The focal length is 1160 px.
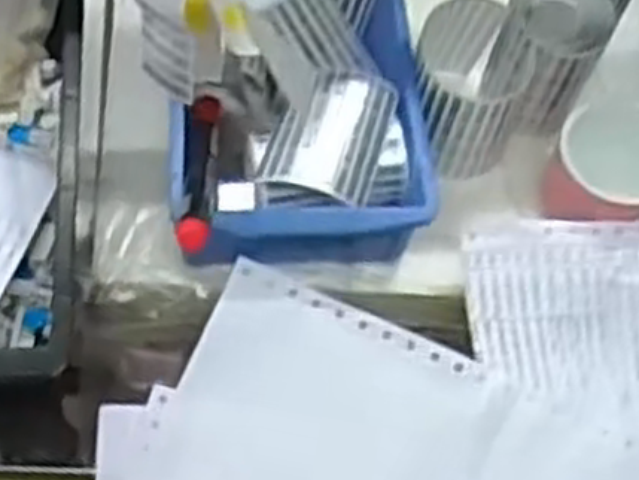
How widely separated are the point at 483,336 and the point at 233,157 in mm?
163

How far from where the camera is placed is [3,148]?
23.92 inches

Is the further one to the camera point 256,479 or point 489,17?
point 489,17

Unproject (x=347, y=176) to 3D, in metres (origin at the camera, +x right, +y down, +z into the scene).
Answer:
(0.013, -0.031, 0.581)

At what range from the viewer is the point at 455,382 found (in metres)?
0.57

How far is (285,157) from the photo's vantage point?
57.9cm

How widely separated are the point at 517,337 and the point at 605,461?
0.07 metres

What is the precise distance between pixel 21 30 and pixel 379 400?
28.2 centimetres

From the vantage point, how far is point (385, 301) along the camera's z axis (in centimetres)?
61.6

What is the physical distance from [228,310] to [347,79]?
0.13 m

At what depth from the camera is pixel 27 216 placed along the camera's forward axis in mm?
568

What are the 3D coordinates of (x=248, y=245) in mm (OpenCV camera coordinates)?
(-37, 3, 599)

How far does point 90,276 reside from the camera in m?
0.60

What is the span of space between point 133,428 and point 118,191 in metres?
0.14

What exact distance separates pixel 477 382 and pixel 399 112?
14.2cm

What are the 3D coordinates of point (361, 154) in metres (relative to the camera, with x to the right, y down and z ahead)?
(0.020, -0.043, 0.590)

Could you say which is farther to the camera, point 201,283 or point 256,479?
point 201,283

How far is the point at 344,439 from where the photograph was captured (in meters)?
0.56

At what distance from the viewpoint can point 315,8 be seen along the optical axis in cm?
60.4

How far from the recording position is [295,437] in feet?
1.81
